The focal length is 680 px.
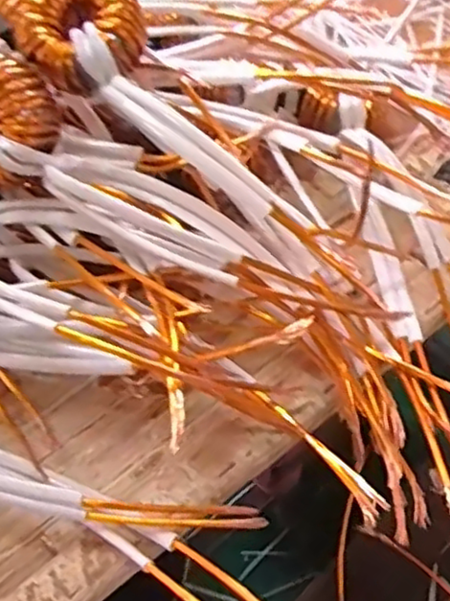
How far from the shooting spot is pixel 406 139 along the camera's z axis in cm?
58.1

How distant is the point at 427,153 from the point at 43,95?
12.39 inches

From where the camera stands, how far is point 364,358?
452mm

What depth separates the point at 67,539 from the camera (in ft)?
1.343

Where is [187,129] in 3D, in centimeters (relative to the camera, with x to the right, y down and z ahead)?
(-2.5, -11.6, 47.4)

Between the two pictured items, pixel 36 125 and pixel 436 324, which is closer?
pixel 36 125

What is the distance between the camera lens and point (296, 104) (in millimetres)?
565

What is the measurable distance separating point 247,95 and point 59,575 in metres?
0.372

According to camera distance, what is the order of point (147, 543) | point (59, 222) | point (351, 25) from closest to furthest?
point (147, 543)
point (59, 222)
point (351, 25)

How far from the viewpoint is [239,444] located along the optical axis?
0.434m

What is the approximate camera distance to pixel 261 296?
1.364ft

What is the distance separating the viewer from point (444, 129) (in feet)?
1.909

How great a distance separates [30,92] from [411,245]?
291 mm

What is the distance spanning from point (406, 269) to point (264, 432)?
167 mm

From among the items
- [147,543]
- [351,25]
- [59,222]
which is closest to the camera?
[147,543]

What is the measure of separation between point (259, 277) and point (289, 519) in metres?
0.774

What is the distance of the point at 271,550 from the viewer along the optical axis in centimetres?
108.1

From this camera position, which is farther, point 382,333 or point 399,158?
point 399,158

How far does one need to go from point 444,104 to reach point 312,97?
0.137m

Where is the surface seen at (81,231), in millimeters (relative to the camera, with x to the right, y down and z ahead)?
(-90, -43, 443)

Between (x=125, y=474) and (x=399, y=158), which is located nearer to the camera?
(x=125, y=474)

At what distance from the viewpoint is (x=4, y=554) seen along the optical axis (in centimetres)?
40.9

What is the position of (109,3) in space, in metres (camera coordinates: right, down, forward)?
(-0.072, -0.187, 0.444)
